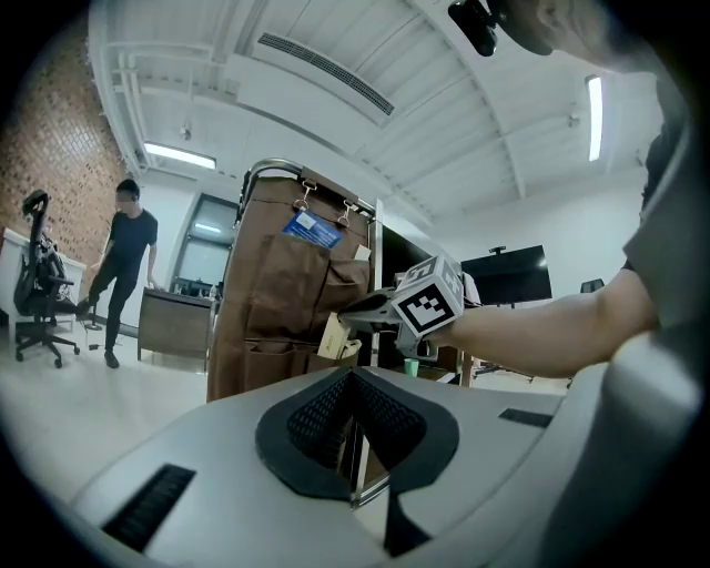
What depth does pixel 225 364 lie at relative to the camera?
0.224m

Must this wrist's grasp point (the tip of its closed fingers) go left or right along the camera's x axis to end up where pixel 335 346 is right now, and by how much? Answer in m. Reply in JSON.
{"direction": "left", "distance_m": 0.042}

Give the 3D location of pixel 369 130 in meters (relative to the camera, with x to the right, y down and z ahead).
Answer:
(0.192, -1.791, 1.554)

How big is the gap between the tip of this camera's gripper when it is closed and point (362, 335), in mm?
273

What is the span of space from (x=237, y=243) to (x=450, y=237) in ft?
14.015

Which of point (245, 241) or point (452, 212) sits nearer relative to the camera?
point (245, 241)

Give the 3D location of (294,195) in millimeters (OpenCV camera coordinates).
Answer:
(-122, -180, 312)

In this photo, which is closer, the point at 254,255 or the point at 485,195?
the point at 254,255

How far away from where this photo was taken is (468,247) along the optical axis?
3197mm

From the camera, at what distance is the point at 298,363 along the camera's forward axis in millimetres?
276

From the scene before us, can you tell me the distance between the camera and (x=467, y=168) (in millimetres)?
2151

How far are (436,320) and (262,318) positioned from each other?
262 mm

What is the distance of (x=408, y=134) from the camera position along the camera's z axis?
1819mm

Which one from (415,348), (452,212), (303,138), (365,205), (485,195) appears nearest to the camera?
(415,348)

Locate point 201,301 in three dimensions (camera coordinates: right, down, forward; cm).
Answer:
(-172.3, 20.8, 150.4)

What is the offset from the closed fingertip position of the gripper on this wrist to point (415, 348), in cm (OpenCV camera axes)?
(8.9, 5.0, 13.3)

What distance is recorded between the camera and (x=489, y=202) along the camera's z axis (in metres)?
2.783

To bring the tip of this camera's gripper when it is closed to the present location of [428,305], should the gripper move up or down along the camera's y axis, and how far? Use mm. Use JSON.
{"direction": "up", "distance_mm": 26}

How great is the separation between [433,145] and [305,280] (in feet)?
9.517

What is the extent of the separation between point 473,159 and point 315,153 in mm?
2430

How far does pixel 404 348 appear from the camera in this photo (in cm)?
24.6

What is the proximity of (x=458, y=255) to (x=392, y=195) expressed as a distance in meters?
1.959

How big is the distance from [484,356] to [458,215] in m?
4.403

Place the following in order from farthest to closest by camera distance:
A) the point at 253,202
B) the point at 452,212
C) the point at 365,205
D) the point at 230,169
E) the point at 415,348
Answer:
the point at 452,212, the point at 230,169, the point at 365,205, the point at 253,202, the point at 415,348

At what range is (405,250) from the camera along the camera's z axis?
1.885 ft

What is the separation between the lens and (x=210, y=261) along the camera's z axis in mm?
2799

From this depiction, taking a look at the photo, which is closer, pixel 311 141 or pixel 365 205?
pixel 365 205
